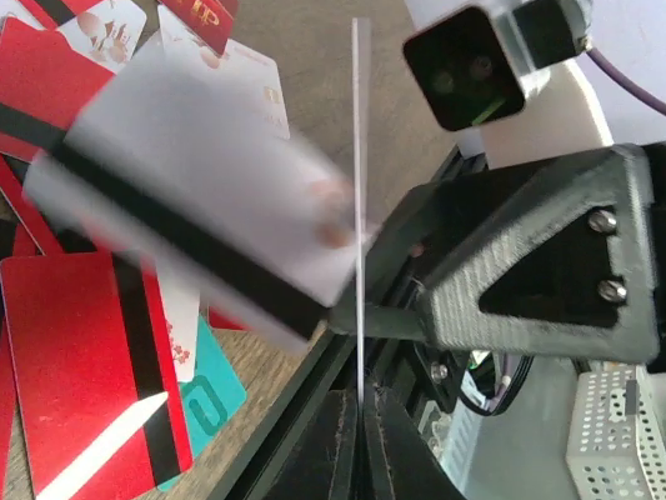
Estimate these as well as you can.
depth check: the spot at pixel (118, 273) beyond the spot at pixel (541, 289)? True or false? true
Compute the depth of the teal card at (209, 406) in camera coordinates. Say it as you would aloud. twenty centimetres
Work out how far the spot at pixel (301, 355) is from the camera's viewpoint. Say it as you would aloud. twenty-six centimetres
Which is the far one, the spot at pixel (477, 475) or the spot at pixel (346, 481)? the spot at pixel (477, 475)
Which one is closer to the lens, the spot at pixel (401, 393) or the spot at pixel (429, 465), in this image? the spot at pixel (429, 465)
